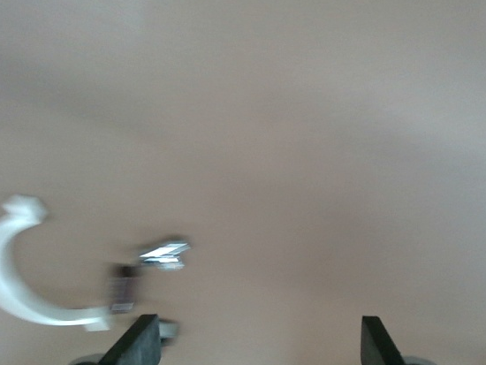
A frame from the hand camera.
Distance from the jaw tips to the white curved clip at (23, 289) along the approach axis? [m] 0.28 m ahead.
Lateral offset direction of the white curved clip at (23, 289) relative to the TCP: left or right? Confirmed: left.
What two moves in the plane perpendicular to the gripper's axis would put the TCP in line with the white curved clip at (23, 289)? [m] It's 0.33 m left and 0.07 m down.
